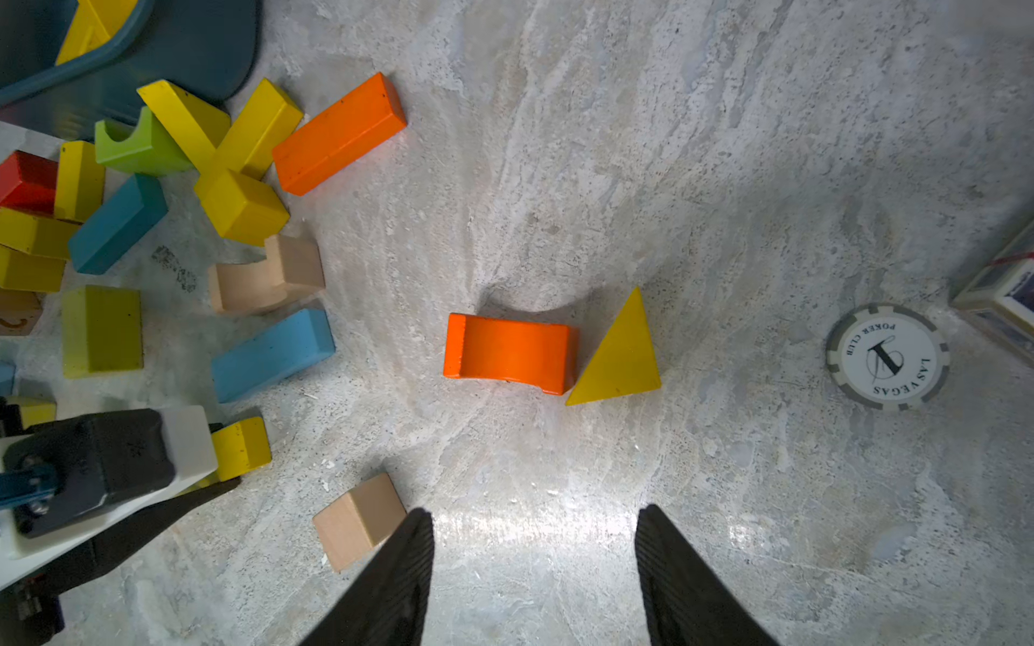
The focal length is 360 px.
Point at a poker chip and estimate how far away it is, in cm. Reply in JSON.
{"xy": [888, 357], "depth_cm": 15.1}
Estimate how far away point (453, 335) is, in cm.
17.5
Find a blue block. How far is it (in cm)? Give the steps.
Position in the image: (292, 346)
Edges: (260, 334), (282, 379)
Apparent size = √((282 − 260)² + (379 − 334)²) = 50 px
Physical size ≈ 3.0 cm
Depth = focal length × physical size / apparent size = 360 × 3.0 / 50 = 21.6 cm
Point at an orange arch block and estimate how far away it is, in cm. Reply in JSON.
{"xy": [493, 348], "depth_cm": 17.7}
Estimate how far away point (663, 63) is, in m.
0.185
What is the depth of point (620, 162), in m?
0.188
